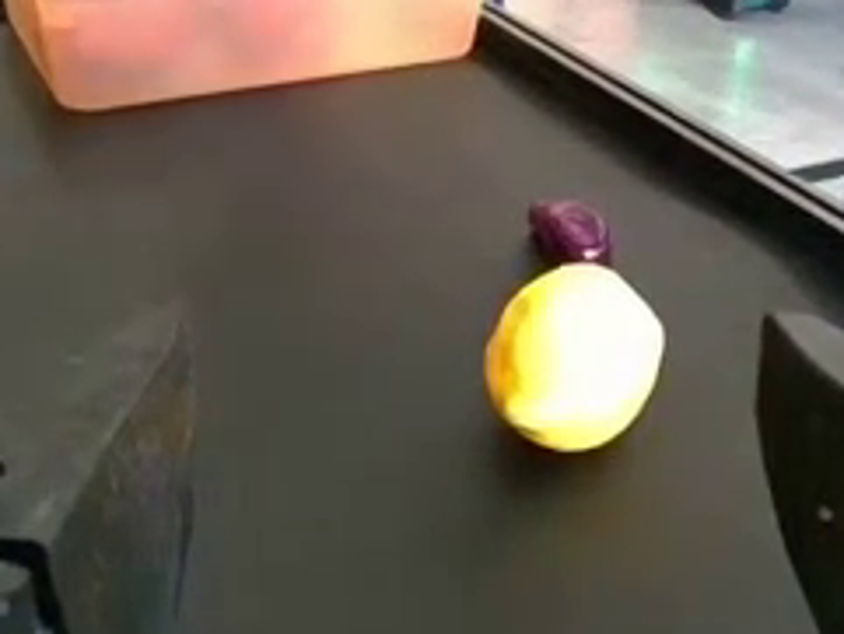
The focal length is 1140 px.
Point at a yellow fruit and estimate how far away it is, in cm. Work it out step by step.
Pixel: (576, 352)
Endpoints: (508, 424), (637, 295)
Size in the image = √((637 − 508)² + (424 − 295)²) = 182 px
Actual size ≈ 5.7 cm
Distance = focal length × actual size / size in the image = 1140 × 5.7 / 182 = 35.7 cm
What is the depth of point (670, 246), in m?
0.462
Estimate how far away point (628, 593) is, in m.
0.294
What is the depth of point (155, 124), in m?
0.563
